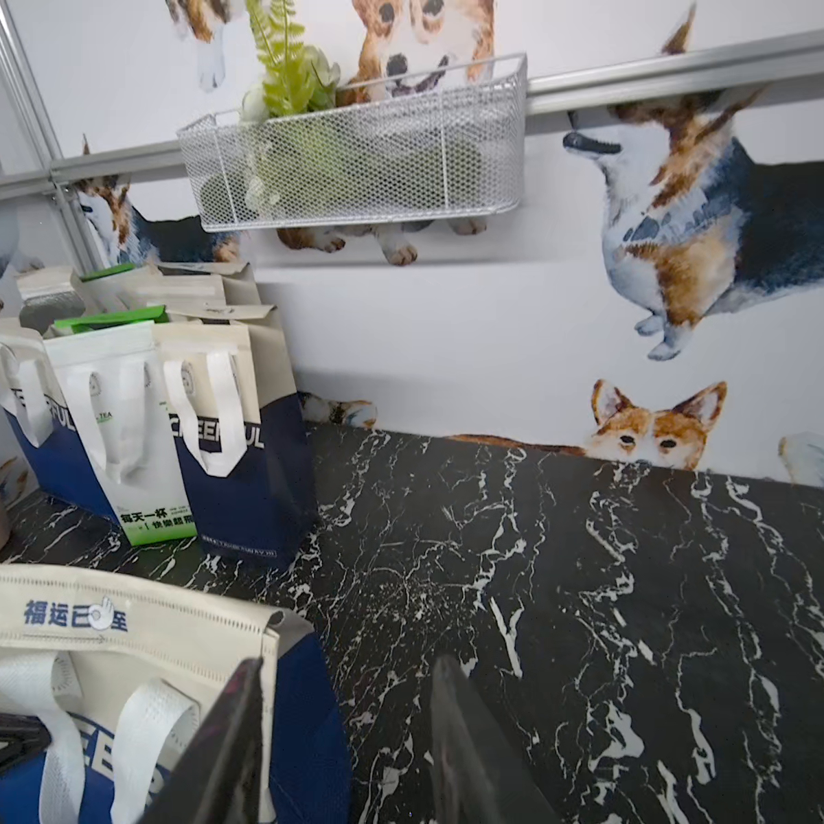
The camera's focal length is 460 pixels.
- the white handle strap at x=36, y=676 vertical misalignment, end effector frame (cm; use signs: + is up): -11.1
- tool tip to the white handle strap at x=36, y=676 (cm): 20.2
